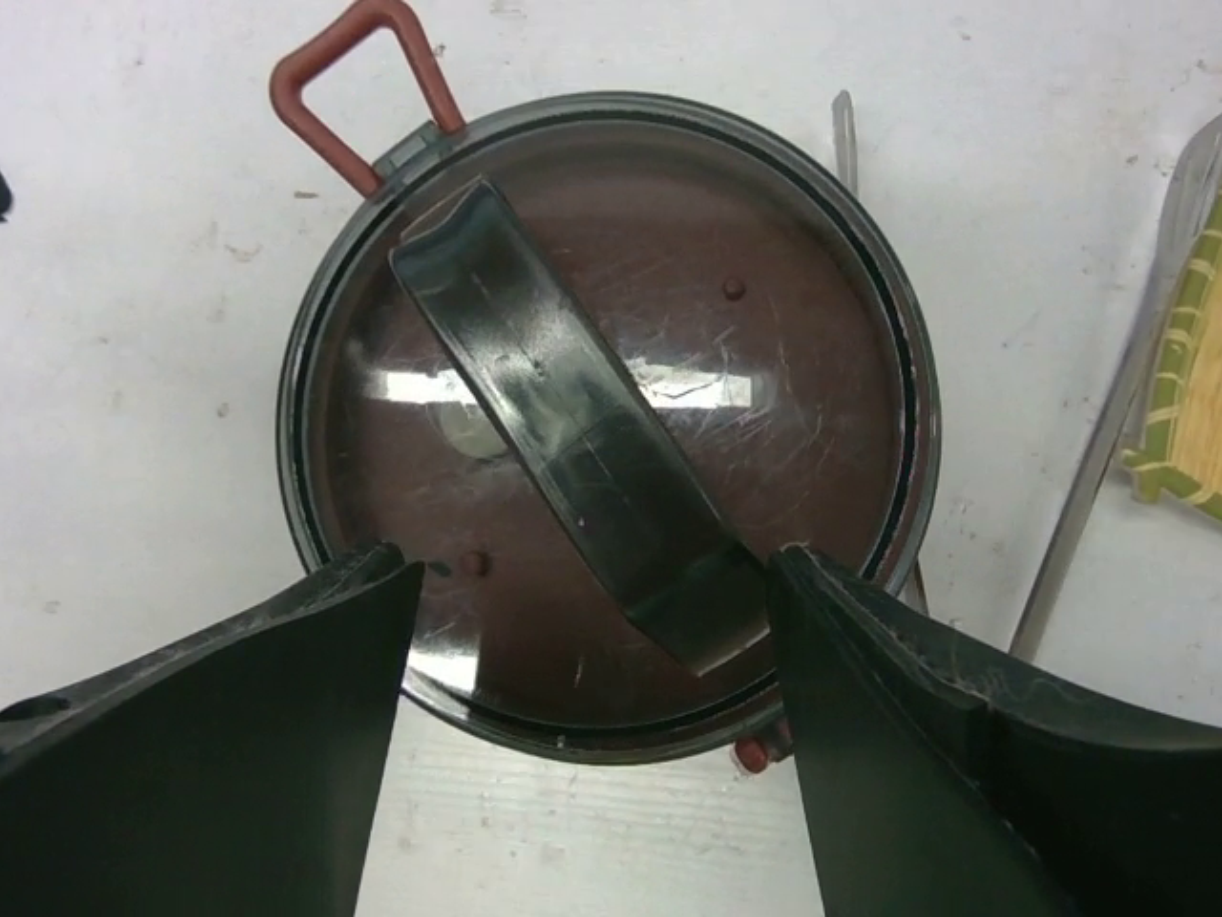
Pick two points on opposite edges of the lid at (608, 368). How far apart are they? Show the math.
True span ≈ 14.1 cm
Opposite edges: (608, 96), (608, 759)
Apparent span = 759 − 96 = 663 px
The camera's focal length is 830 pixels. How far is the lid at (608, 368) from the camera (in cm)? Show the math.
Depth = focal length × true span ÷ apparent span = 830 × 14.1 ÷ 663 = 17.7 cm
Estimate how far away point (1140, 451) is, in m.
0.296
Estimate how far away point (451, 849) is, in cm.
35.0
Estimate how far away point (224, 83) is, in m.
0.411
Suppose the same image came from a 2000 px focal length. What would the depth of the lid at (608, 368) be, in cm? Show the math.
Depth = focal length × true span ÷ apparent span = 2000 × 14.1 ÷ 663 = 42.5 cm
